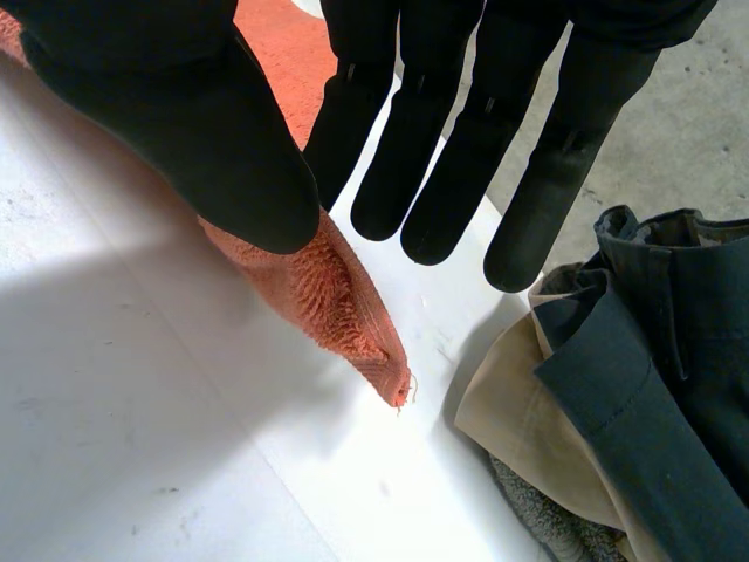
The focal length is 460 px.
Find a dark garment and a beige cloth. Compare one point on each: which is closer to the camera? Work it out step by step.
Dark garment: at (602, 375), depth: about 17.9 cm
Beige cloth: at (508, 412), depth: about 23.6 cm
Compare the depths: 17.9 < 23.6
Answer: dark garment
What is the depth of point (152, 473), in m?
0.135
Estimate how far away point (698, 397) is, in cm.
18.9
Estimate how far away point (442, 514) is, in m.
0.217
